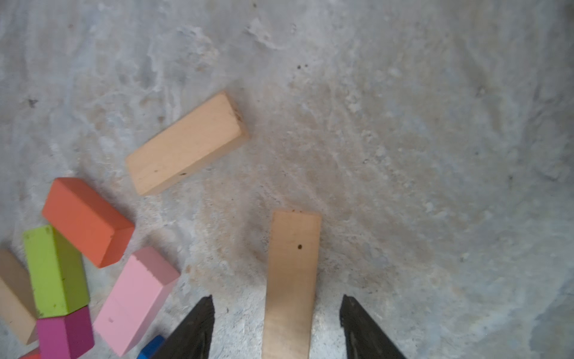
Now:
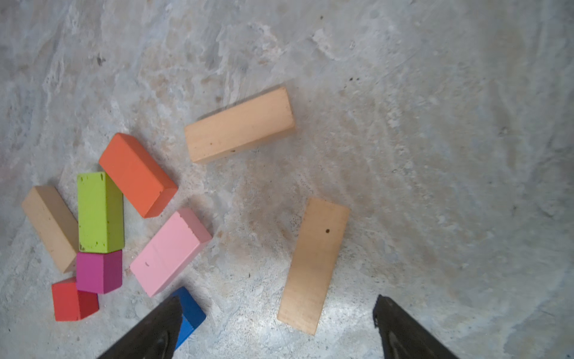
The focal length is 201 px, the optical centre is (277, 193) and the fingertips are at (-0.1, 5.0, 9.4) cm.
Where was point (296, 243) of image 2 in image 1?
[269, 266]
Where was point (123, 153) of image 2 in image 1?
[65, 199]
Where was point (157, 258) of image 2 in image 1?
[120, 311]
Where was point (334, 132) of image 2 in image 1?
[291, 130]
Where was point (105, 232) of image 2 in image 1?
[62, 291]
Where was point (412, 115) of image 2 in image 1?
[373, 93]
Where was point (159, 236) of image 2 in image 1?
[118, 286]
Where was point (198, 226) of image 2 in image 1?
[160, 266]
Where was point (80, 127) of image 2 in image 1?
[23, 179]
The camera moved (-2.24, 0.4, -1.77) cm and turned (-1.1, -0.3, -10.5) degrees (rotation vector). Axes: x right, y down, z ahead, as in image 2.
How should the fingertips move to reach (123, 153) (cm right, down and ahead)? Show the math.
Same point in image 1: (65, 199)
Lens distortion: small
With the camera's turn undone = (65, 199) rotated by (1.1, 0.3, 10.5) degrees = (70, 157)
Disparity in x = 70 - 123 = -53 px
Pixels from centre = 70 - 277 = -207 px
Depth = (focal length * move right - pixels from centre * move ahead) / disparity = (201 * (-2.24) - (-207) * (-1.77)) / (-53) = (-450.24 - 366.39) / (-53) = -816.63 / (-53) = 15.4 cm
Right of the camera ~ -11.8 cm
Down from the camera ~ -2.9 cm
Offset = (right, down, depth) - fingertips = (-11.8, -2.9, 15.4) - (-0.1, 5.0, 9.4) = (-11.7, -7.9, 6.0) cm
If I closed now, would that point be between the fingertips? no
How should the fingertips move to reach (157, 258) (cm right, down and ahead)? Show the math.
Same point in image 1: (120, 311)
Lens distortion: small
With the camera's turn undone = (120, 311) rotated by (1.1, 0.3, 10.5) degrees = (105, 275)
Disparity in x = 105 - 157 = -52 px
Pixels from centre = 105 - 277 = -172 px
Depth = (focal length * move right - pixels from centre * move ahead) / disparity = (201 * (-2.24) - (-172) * (-1.77)) / (-52) = (-450.24 - 304.44) / (-52) = -754.68 / (-52) = 14.5 cm
Right of the camera ~ -8.6 cm
Down from the camera ~ 4.3 cm
Offset = (right, down, depth) - fingertips = (-8.6, 4.3, 14.5) - (-0.1, 5.0, 9.4) = (-8.5, -0.7, 5.1) cm
If I closed now, would that point be between the fingertips? no
